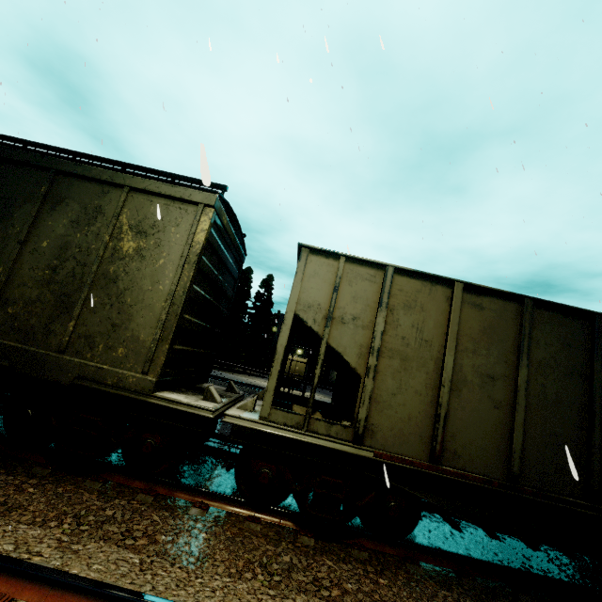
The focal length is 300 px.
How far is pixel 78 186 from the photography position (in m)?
5.21

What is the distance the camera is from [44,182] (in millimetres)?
5215

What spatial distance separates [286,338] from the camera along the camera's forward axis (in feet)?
15.6

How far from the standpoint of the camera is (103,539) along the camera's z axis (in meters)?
3.53

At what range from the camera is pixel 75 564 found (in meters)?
2.99

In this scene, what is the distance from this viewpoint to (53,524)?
3.54m

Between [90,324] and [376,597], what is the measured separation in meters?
5.40

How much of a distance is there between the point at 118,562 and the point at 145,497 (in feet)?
4.13

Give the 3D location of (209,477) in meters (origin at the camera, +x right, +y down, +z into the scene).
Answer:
(-1.73, 3.33, 5.68)

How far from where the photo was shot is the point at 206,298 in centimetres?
587

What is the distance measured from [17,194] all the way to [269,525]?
684cm

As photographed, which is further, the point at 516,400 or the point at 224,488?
the point at 224,488

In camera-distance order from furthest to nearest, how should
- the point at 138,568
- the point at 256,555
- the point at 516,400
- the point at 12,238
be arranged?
the point at 12,238
the point at 516,400
the point at 256,555
the point at 138,568

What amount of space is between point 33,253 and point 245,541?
18.0 ft

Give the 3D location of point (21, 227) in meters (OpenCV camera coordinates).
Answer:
(-4.68, -1.24, 5.04)

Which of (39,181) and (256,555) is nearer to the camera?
(256,555)

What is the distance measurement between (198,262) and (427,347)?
3985mm

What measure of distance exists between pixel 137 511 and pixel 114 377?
186cm

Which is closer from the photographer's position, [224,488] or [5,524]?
[5,524]

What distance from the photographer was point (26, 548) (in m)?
3.05

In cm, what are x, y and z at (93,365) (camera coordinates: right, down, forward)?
(-315, 98, 457)

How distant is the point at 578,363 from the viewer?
15.7 feet

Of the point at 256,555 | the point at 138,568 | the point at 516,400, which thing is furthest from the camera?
the point at 516,400
